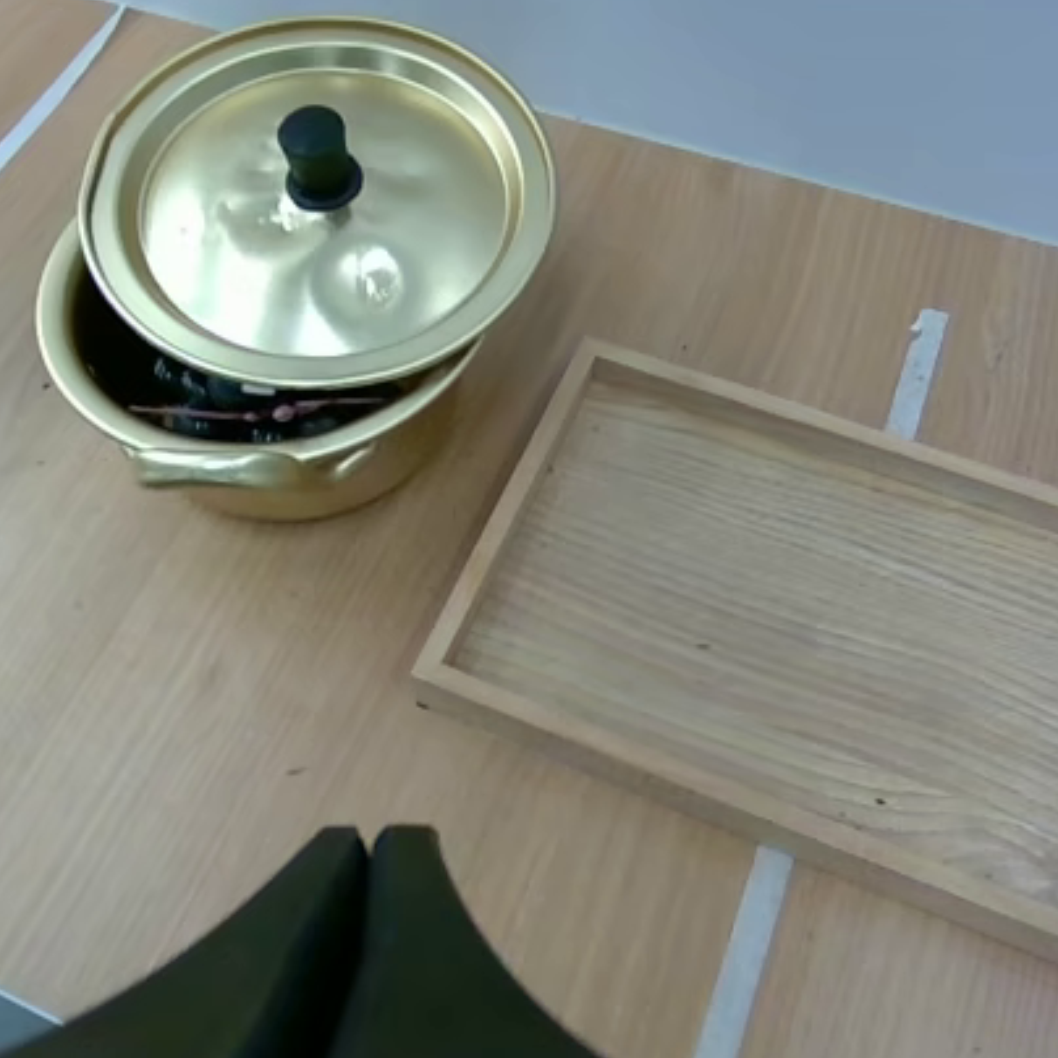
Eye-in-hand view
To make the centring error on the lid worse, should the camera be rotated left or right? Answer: right
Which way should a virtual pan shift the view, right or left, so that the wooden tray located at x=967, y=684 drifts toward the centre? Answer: right
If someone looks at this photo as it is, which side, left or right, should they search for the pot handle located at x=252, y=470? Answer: left
